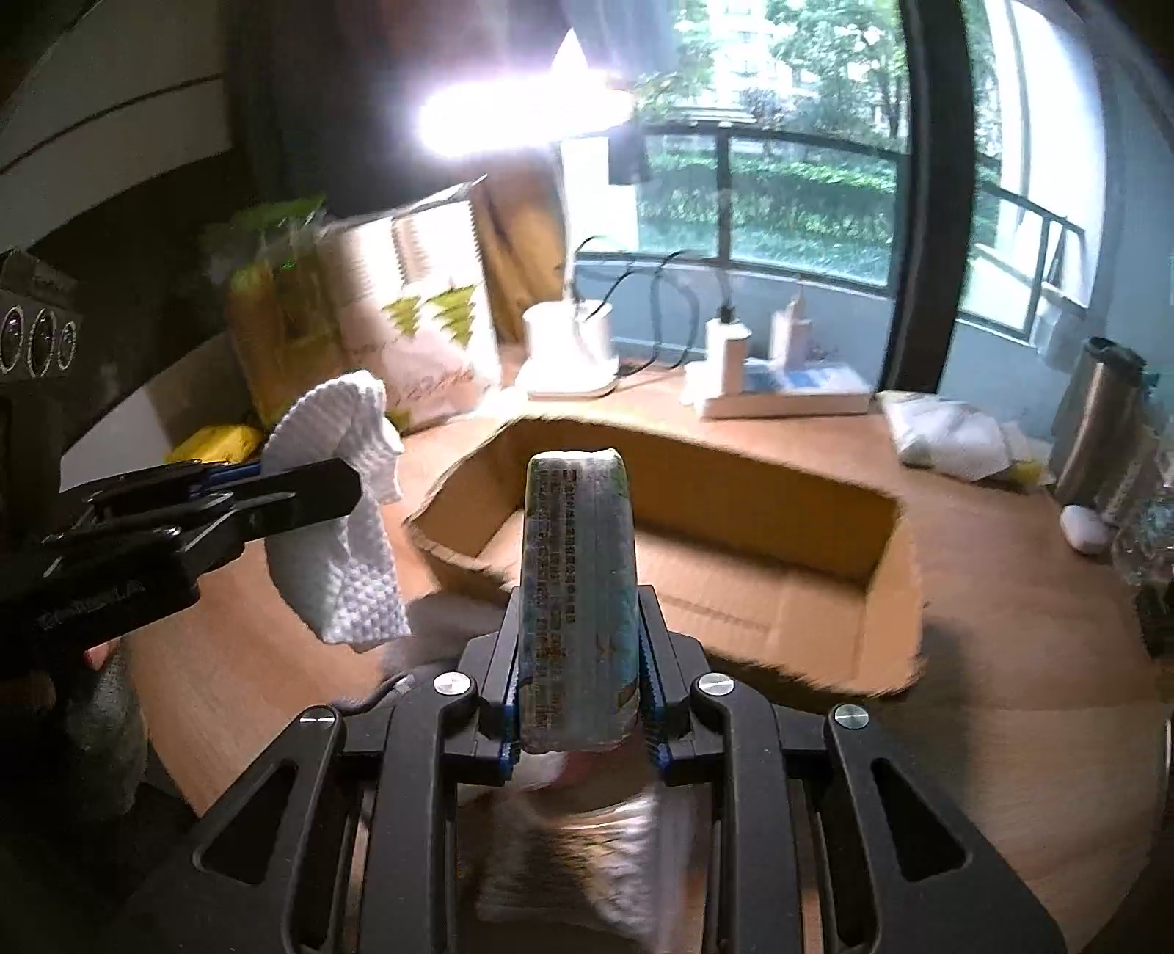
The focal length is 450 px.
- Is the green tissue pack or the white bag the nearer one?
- The green tissue pack, I think.
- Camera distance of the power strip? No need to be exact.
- Around 397 mm.
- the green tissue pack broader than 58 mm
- No
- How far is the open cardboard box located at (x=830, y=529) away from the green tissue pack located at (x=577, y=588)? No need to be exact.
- The distance is about 220 mm.
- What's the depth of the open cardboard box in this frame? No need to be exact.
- Around 245 mm.
